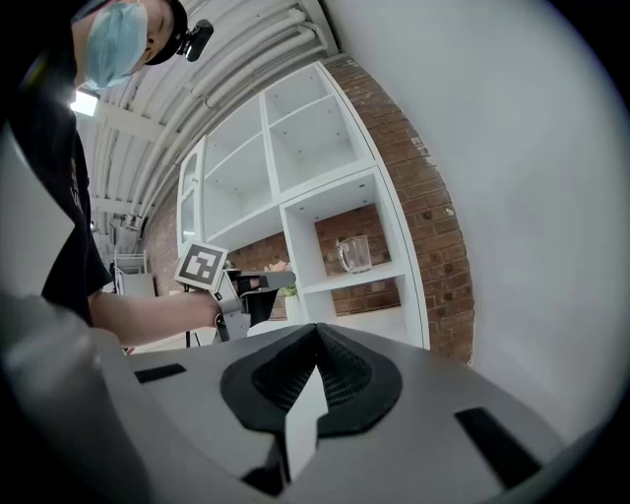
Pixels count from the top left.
Estimate, in the real 3D scene, the distance from the surface at column 349, row 302 to the surface at column 275, row 281.
=> approximately 0.499 m
Estimate, in the real 3D scene, the distance from the surface at column 189, row 190 to the surface at column 296, row 160.
=> approximately 0.594 m
Estimate, in the real 3D scene, the distance from the surface at column 399, row 233 to the surface at column 340, row 383.
=> approximately 0.311 m
From this vantage point, how far off is the surface at column 189, row 190?
=> approximately 0.621 m
